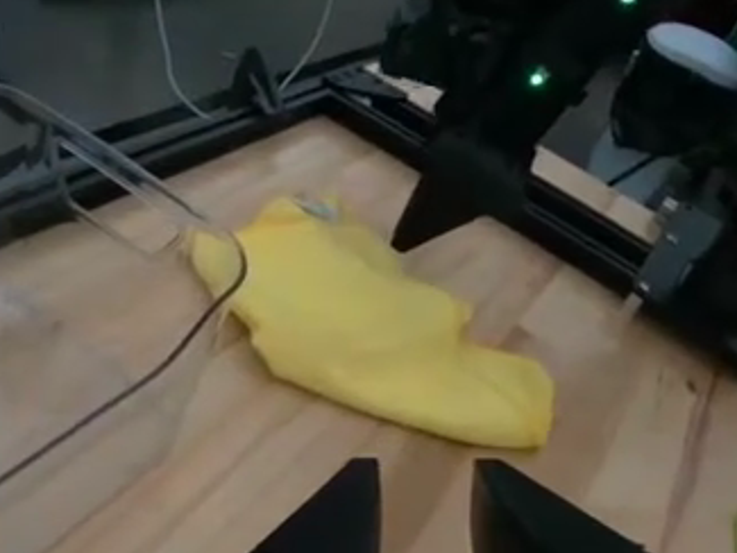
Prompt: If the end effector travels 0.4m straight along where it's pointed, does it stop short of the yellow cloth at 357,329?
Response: No

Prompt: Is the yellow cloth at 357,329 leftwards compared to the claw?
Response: Yes

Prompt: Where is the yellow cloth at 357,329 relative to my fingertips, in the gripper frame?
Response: Left 0.019m, down 0.063m and forward 0.305m

